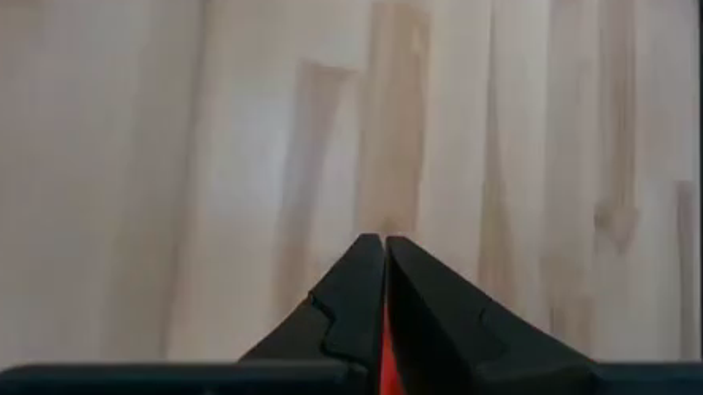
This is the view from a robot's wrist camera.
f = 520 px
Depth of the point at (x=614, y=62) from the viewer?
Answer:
15.2 inches
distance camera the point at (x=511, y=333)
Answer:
2.6 inches
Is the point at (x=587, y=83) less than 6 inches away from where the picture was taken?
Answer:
no
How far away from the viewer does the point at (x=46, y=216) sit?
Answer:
10.1 inches
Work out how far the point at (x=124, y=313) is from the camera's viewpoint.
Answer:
10.4 inches
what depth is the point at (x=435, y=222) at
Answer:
12.9 inches
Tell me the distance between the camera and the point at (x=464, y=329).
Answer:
2.6 inches
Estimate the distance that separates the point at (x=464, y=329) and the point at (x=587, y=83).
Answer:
14.2 inches
